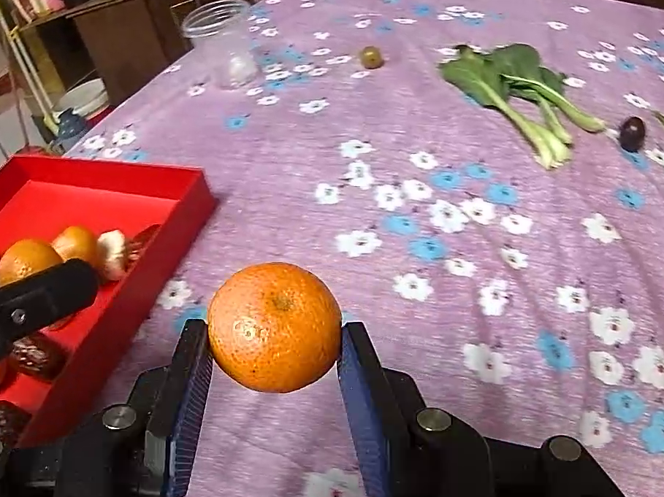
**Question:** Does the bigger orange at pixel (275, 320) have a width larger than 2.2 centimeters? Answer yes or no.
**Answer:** yes

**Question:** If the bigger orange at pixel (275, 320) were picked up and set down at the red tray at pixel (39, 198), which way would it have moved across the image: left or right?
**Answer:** left

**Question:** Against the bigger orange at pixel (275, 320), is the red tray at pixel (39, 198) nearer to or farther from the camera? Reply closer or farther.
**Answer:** farther

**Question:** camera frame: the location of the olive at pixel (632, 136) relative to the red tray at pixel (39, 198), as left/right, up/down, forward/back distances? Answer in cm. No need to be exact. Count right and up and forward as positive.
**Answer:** 50, 4, -13

